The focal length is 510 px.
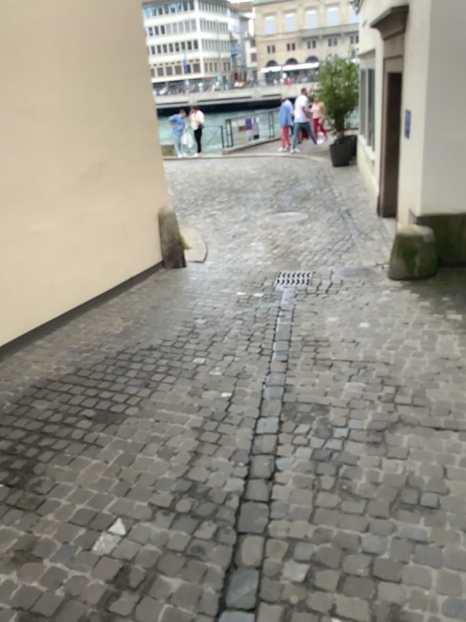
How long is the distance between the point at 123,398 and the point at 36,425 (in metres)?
0.52

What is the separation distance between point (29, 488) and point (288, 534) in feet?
4.08

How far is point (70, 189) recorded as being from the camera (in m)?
4.36

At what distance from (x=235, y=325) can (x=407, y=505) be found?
230 cm

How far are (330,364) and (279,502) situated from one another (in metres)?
1.38

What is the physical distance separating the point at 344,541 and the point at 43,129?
3637mm

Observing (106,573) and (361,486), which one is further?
(361,486)

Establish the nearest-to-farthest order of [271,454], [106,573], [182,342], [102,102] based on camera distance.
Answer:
[106,573] → [271,454] → [182,342] → [102,102]

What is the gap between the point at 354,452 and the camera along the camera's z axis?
8.22 feet

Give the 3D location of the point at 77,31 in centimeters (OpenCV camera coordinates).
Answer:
(-131, -232, 434)

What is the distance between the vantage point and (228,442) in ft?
8.83

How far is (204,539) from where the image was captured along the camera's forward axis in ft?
6.77

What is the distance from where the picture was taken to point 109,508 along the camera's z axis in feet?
7.37

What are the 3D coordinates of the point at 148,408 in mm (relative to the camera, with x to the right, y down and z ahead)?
(-503, 623, 3055)

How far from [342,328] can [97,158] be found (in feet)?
8.89

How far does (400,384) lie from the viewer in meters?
3.10

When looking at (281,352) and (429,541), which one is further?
(281,352)

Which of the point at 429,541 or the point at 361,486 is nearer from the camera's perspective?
the point at 429,541

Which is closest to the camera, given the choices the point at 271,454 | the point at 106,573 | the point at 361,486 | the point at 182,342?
the point at 106,573

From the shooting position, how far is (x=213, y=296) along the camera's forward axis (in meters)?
4.91

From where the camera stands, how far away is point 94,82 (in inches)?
183

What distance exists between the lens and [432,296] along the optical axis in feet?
14.5

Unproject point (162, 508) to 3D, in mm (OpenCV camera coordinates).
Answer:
(-304, 893, 2238)
